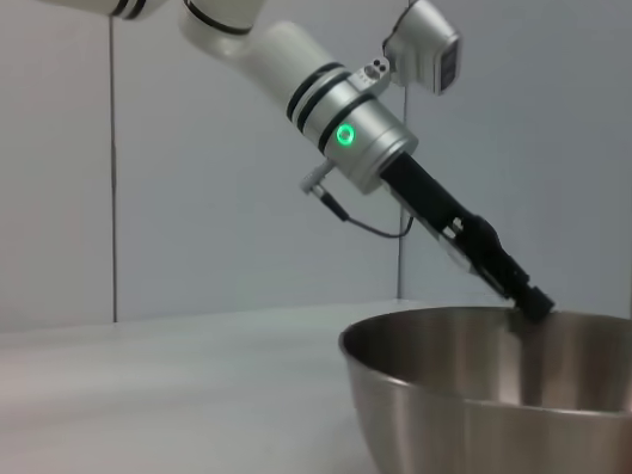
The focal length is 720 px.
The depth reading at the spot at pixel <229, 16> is 551 mm.
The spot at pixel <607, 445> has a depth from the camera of 299 mm.
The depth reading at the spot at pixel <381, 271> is 993 mm.
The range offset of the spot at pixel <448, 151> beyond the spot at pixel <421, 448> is 569 mm.
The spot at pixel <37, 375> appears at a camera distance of 653 mm.
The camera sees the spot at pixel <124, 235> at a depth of 849 mm.
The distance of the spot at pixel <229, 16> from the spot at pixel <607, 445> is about 403 mm.
